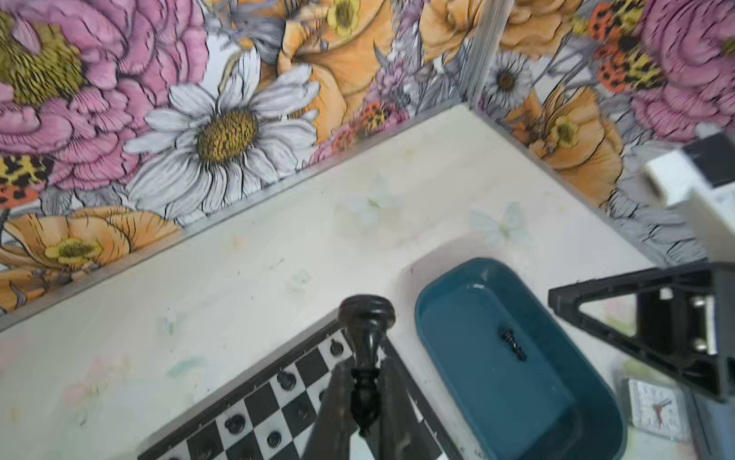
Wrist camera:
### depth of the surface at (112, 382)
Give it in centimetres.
42.8

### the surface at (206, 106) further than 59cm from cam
No.

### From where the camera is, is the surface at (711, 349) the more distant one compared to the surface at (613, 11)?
No.

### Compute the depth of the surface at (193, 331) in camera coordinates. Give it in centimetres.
46.1

